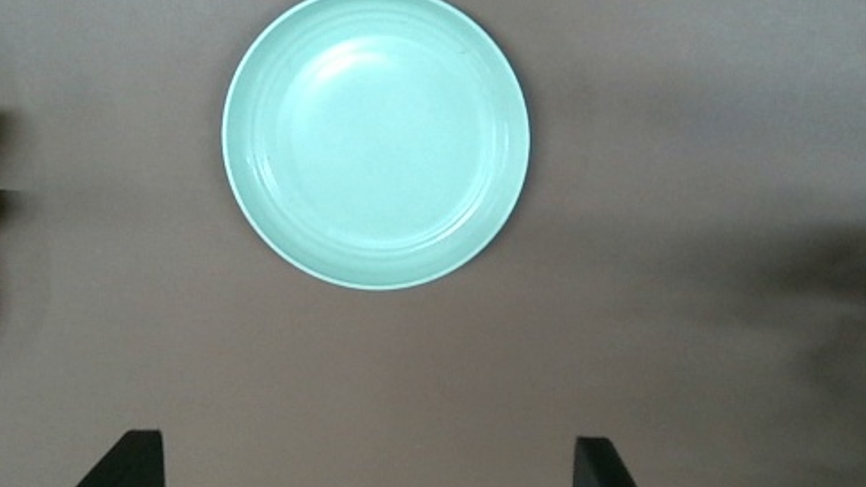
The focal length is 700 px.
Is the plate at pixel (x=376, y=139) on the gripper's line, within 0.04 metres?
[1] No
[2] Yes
[1] No
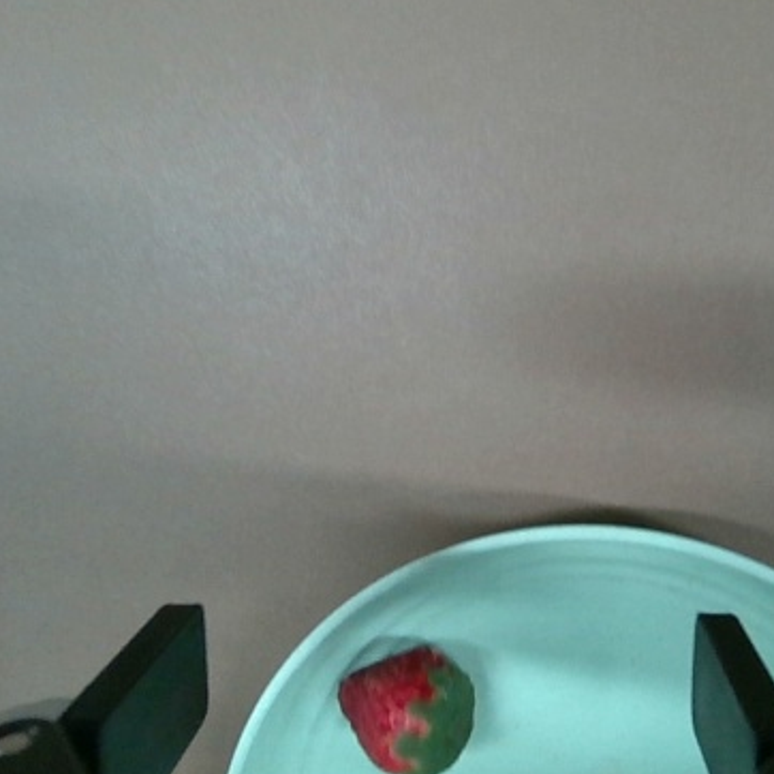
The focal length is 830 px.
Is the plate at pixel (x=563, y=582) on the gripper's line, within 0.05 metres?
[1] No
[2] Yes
[2] Yes
